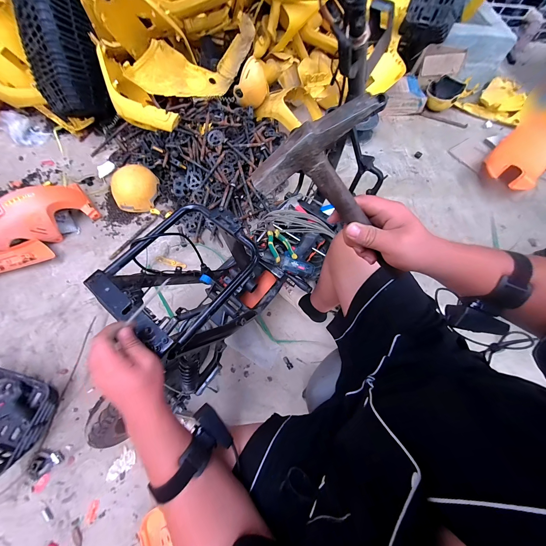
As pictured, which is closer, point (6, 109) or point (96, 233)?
point (96, 233)

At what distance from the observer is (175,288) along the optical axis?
1.100m

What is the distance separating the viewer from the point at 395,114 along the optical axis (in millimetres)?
1902

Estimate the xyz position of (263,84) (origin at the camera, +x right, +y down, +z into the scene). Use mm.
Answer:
(-55, -1123, 1429)

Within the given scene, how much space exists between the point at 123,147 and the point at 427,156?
205.6 cm

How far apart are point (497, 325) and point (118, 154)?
187.7 centimetres

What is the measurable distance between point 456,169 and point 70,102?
2490 millimetres

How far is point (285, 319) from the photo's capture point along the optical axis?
1.086m

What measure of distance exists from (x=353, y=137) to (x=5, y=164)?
1.968 meters

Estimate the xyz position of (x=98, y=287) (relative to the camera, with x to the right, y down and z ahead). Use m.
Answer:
(-0.321, 0.027, 0.441)

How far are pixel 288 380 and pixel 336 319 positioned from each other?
0.461m

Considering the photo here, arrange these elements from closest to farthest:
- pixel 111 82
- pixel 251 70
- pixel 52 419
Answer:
pixel 52 419 < pixel 111 82 < pixel 251 70

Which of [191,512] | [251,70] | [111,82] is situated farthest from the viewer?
[251,70]

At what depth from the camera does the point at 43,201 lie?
1.091m

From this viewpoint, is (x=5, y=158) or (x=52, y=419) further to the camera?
(x=5, y=158)

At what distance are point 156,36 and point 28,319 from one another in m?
1.671

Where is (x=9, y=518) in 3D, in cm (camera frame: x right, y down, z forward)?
(-82.7, 76.9, 75.0)

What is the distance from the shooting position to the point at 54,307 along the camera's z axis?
1.048 m

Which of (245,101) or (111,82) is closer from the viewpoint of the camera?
(111,82)

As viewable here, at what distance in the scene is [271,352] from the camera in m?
0.991

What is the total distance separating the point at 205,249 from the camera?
4.015ft

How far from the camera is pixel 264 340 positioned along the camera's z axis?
996mm

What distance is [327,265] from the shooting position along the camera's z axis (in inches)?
26.95
